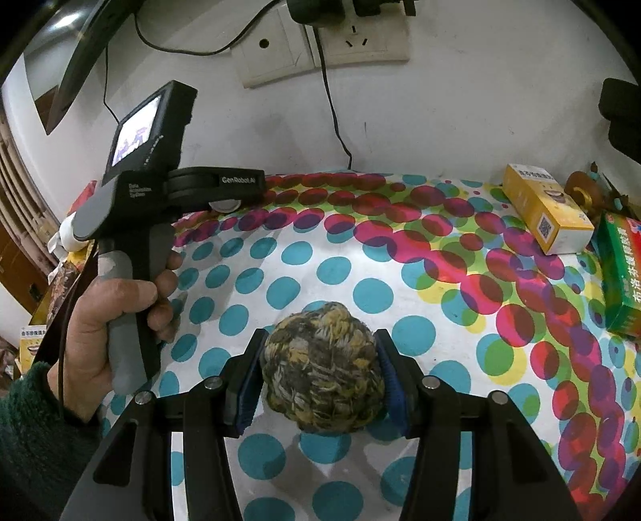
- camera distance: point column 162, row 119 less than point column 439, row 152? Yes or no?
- yes
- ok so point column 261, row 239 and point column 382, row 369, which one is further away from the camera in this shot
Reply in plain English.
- That would be point column 261, row 239.
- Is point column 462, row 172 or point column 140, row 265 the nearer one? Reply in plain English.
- Point column 140, row 265.
